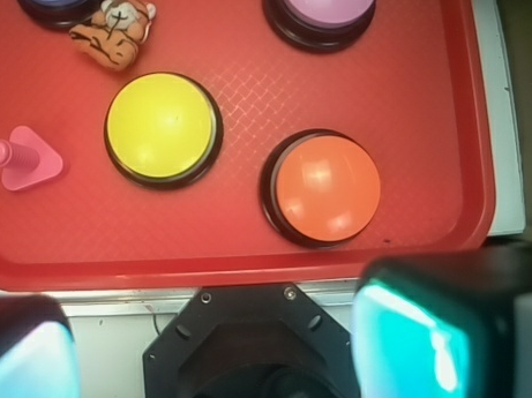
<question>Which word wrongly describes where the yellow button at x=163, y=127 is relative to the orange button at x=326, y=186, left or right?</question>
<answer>right</answer>
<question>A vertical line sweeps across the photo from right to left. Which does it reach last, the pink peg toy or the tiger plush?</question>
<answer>the pink peg toy</answer>
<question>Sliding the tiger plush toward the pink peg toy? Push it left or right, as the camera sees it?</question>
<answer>left</answer>
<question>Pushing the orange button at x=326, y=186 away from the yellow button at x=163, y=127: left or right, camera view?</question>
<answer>right</answer>
